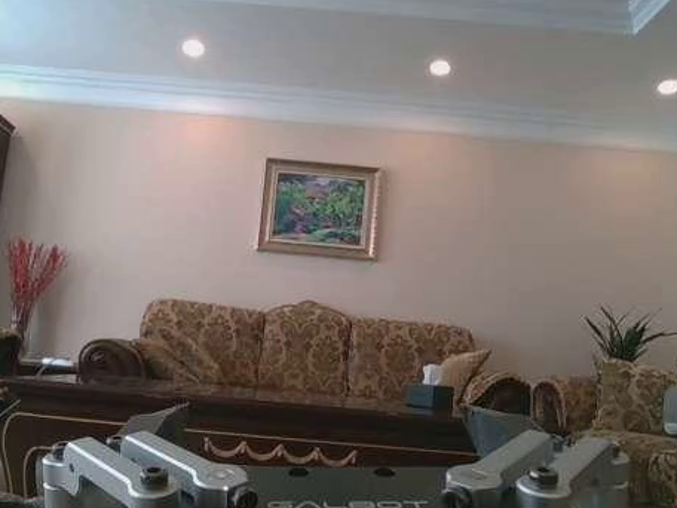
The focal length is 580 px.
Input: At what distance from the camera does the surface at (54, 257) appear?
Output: 12.1 feet.
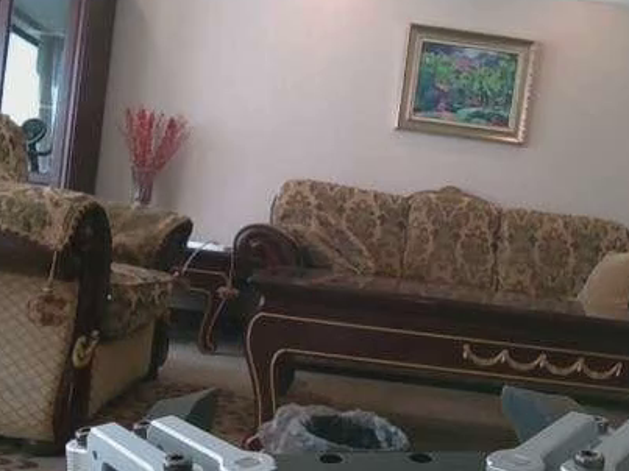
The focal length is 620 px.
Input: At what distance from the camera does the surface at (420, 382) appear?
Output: 8.9 feet.
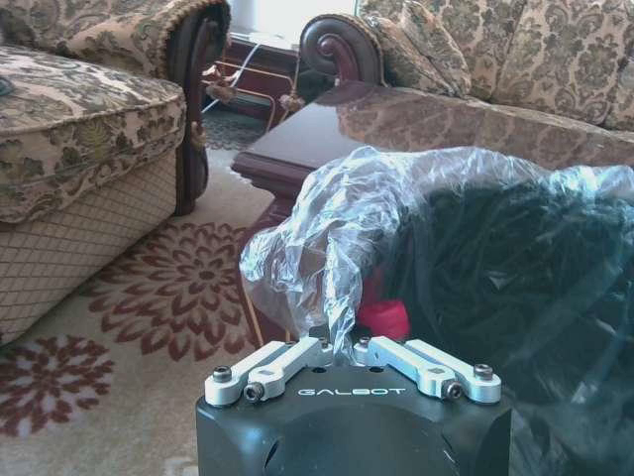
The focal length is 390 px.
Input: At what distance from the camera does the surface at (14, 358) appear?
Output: 2.4 feet.
